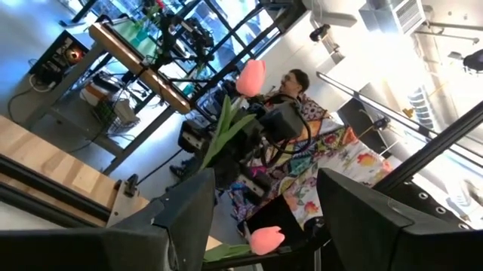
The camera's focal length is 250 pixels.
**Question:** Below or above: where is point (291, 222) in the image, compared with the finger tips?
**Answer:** below

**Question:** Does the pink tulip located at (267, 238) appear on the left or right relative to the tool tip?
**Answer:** right

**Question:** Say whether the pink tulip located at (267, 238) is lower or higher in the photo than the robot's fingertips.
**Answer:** lower

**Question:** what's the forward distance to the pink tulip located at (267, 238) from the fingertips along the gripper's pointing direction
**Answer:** ~0.171 m

